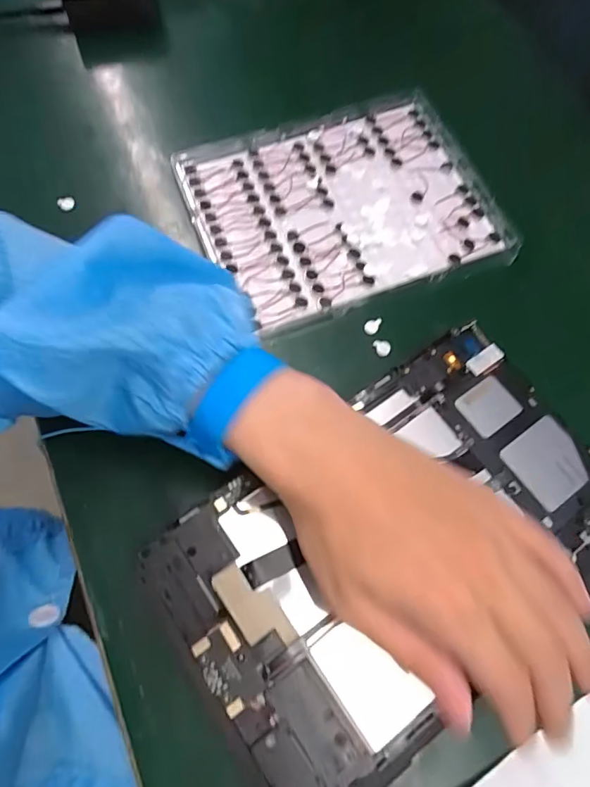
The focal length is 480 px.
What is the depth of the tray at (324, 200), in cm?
35.6
